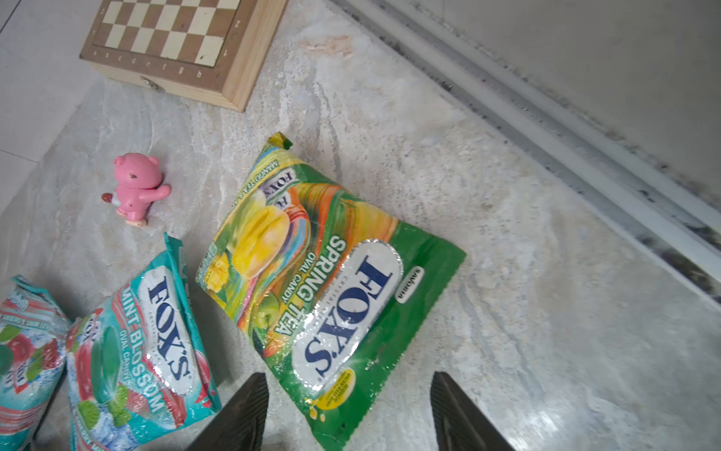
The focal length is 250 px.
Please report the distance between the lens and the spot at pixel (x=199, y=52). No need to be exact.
22 centimetres.

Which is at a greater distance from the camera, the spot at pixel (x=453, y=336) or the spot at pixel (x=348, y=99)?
The spot at pixel (x=348, y=99).

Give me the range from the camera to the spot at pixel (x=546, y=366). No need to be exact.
14 centimetres.

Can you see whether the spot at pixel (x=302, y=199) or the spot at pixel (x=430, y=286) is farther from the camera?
The spot at pixel (x=302, y=199).

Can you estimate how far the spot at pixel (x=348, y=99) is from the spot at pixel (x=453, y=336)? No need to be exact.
18 centimetres.

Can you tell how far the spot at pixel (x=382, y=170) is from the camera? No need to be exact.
19 centimetres.

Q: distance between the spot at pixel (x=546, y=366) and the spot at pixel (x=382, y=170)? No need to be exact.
15 centimetres.

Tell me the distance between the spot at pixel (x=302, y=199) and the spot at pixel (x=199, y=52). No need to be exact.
17 centimetres.

